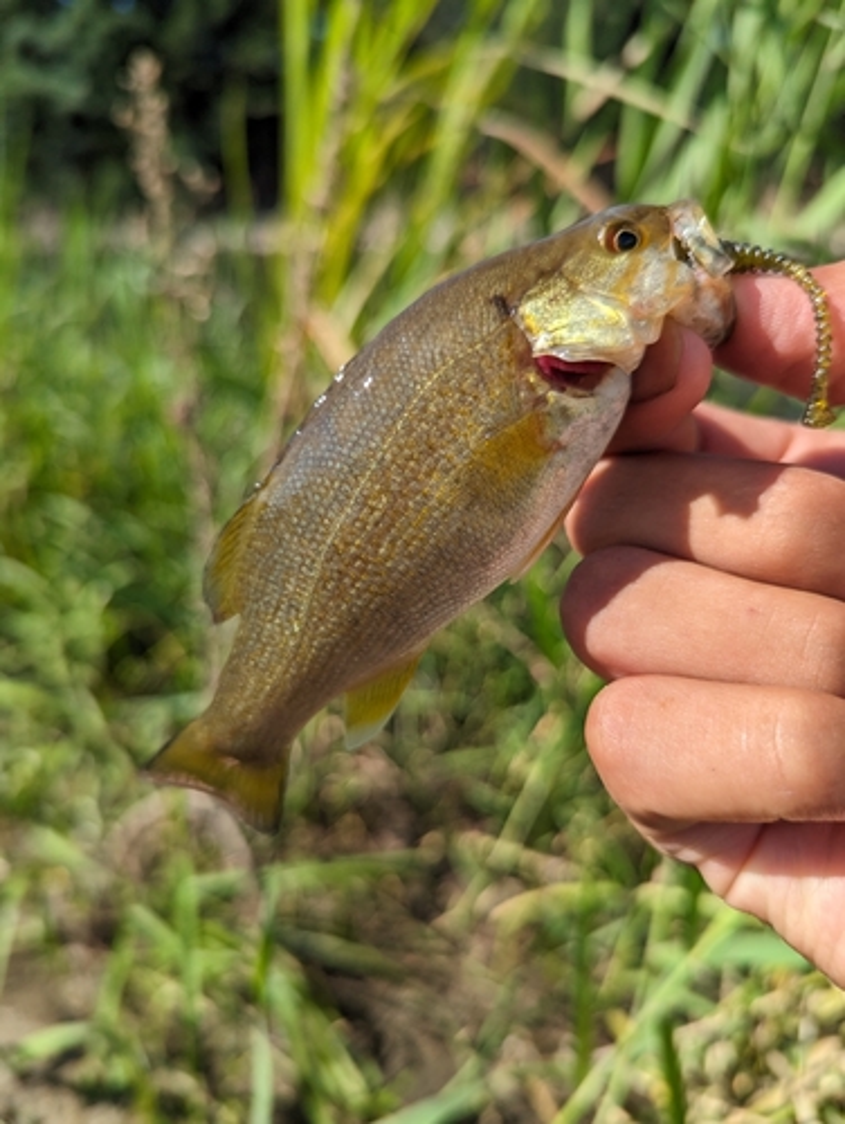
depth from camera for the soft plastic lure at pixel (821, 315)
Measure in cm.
Around 20.9 centimeters
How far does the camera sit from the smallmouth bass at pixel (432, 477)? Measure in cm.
Around 21.1 centimeters
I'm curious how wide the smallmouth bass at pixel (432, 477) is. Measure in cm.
Around 3.9 centimeters
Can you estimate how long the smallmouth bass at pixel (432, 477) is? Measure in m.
Around 0.114 meters
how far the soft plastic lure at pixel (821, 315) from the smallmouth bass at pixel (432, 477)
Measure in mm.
Around 61 millimeters
